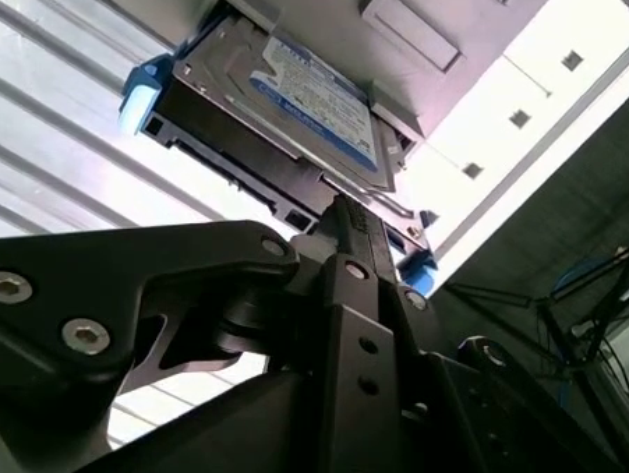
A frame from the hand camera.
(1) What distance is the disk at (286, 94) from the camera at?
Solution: 8.4 inches
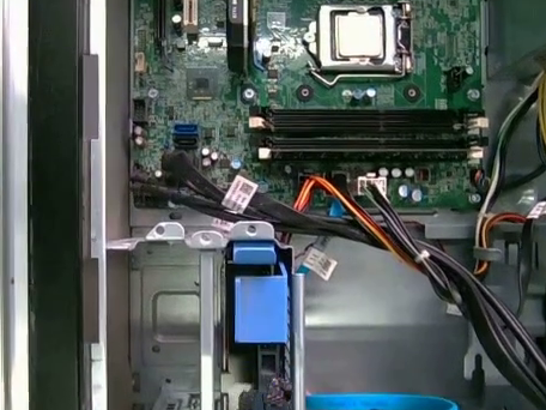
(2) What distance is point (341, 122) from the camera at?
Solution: 12.9 inches
